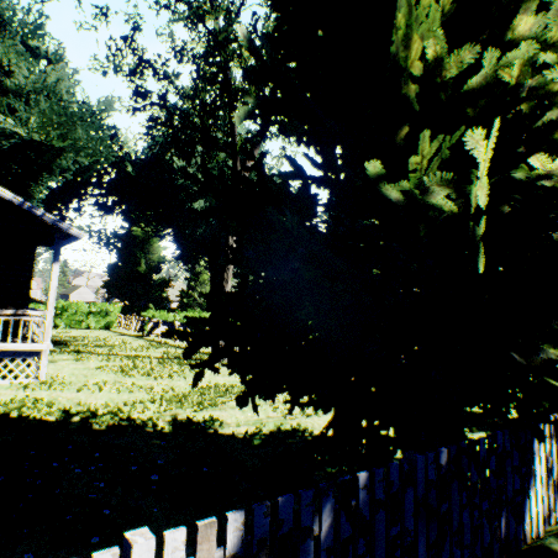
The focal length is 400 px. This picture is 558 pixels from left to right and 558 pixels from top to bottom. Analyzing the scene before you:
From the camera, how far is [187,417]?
8801mm

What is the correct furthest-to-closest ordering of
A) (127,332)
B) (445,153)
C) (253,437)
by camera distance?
(127,332) > (253,437) > (445,153)

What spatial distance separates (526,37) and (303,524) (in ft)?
16.7

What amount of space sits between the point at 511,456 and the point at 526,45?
426cm

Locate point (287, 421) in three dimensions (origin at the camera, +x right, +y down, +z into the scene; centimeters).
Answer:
(10, 317, 929)

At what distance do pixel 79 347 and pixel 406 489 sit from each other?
20088mm

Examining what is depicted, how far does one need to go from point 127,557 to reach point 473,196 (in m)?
3.05

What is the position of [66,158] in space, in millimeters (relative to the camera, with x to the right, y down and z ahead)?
(-16310, -9167, 27753)

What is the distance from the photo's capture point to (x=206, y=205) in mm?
38980

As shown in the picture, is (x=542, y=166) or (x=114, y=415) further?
(x=114, y=415)

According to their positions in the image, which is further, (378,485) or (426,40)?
(378,485)

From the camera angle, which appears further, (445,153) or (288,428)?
(288,428)

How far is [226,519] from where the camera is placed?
93.4 inches

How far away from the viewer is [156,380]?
1275cm

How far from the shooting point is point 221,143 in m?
19.5

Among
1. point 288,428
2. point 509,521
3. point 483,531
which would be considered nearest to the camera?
point 483,531

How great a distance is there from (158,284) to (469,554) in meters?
66.6

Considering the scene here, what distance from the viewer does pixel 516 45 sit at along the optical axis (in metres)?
4.38

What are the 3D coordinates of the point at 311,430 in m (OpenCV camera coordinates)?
(0.59, 3.06, 8.52)

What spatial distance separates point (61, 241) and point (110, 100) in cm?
4744

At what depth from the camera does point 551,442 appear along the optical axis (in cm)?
566

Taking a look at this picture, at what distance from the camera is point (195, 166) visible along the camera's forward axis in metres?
39.9

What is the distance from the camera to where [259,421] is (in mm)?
9107
